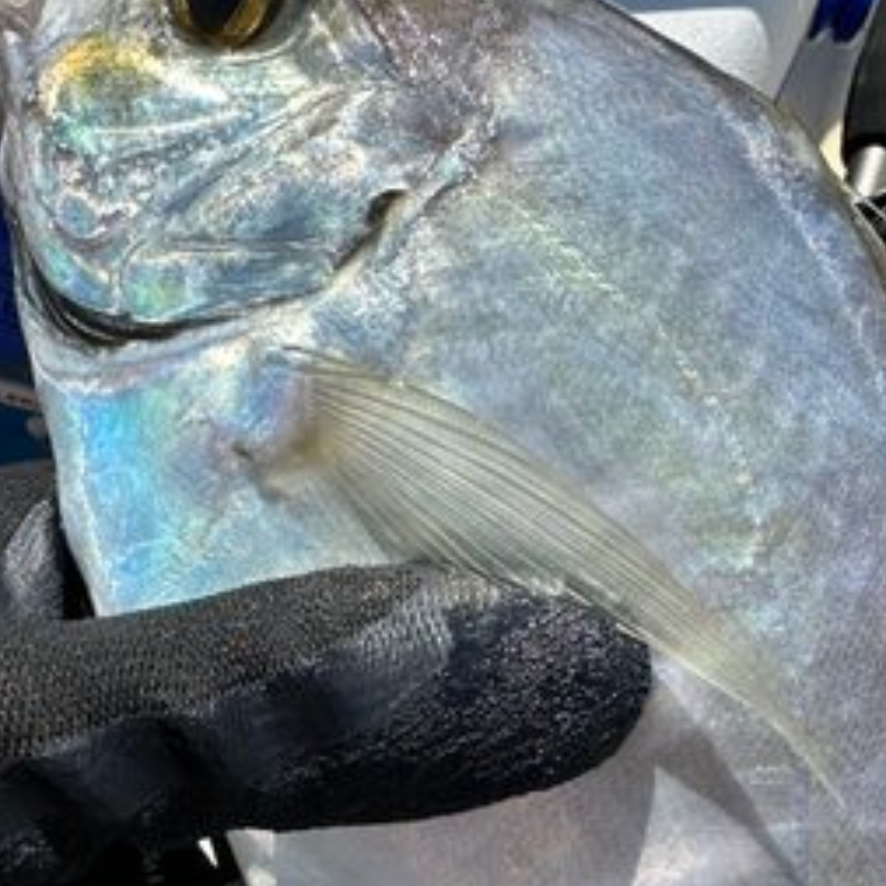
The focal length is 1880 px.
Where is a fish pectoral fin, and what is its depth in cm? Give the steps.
Position in the image: (516, 523)
Endpoints: (292, 362), (831, 782)
Size in the image = √((831 - 292)² + (782 - 362)²) = 683 px
Real size ≈ 9.7 cm
Depth = focal length · real size / size in the image = 1880 · 9.7 / 683 = 26.7 cm
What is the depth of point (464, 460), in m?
0.26
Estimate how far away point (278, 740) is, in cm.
26.3
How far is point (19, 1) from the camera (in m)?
0.28
